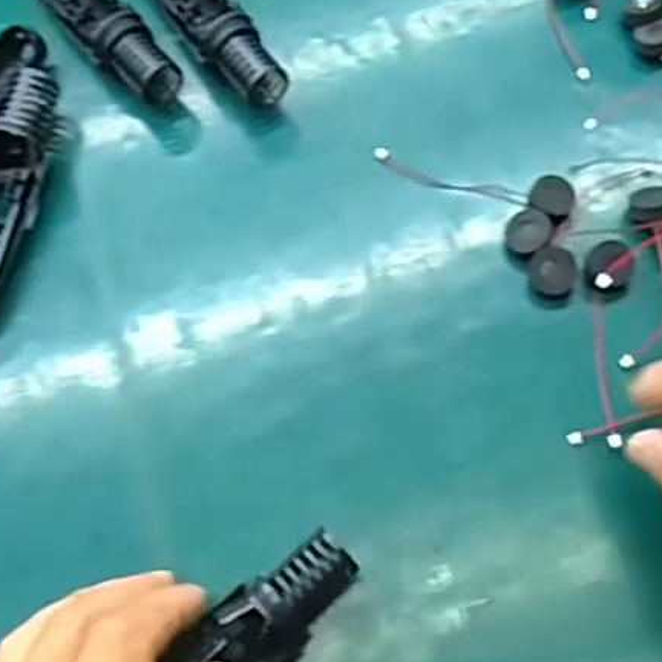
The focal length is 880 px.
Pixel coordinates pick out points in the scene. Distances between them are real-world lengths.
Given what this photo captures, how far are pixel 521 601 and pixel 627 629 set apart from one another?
0.133 ft

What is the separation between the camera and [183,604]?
312 mm

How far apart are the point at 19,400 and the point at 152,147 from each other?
0.144 meters

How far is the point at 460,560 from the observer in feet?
1.133

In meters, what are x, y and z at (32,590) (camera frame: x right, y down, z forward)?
(-0.122, 0.106, 0.356)

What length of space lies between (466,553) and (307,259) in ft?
0.492

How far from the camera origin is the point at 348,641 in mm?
337

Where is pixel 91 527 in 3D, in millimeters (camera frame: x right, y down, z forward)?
(-100, 82, 363)

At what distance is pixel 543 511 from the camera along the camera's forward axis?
34.9 centimetres

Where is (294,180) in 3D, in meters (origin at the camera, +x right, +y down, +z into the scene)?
(-0.017, -0.073, 0.426)

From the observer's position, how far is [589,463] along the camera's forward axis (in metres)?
0.354

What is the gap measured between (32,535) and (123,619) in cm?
9.0

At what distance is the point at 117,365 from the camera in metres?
0.386

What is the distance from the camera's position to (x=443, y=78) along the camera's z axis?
1.445 ft

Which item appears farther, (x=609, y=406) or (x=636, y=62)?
(x=636, y=62)

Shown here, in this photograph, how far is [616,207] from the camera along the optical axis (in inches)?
15.99

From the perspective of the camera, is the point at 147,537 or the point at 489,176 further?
the point at 489,176

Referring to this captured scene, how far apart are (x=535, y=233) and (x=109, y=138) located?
217 millimetres

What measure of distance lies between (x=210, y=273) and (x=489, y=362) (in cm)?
13.3

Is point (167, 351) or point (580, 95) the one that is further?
point (580, 95)

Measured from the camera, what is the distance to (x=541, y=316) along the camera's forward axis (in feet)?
1.262
